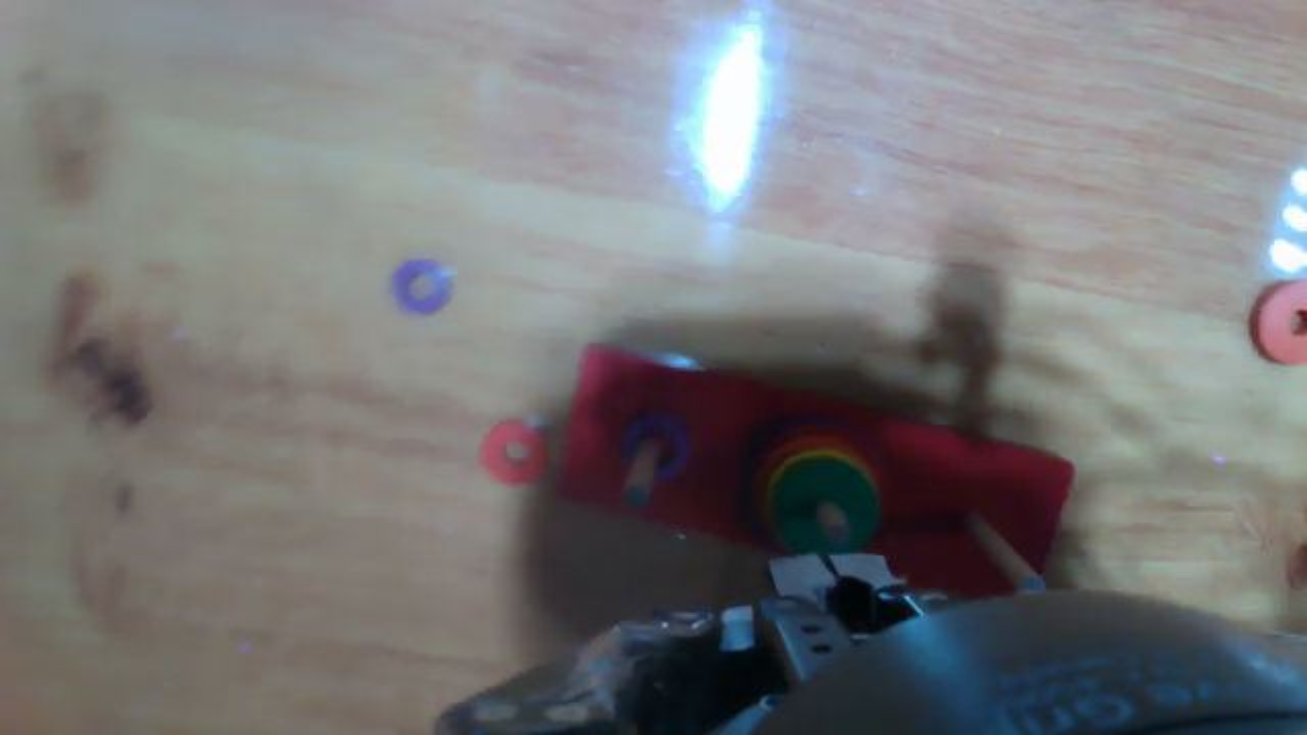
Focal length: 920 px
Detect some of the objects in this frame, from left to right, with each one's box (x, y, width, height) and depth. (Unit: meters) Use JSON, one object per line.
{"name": "purple ring", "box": [390, 259, 61, 55], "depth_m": 0.383}
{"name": "red ring", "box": [480, 421, 67, 65], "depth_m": 0.389}
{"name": "red peg board", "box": [560, 345, 514, 251], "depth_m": 0.372}
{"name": "purple ring", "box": [621, 414, 69, 68], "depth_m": 0.382}
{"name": "green ring", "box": [768, 457, 112, 96], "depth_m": 0.341}

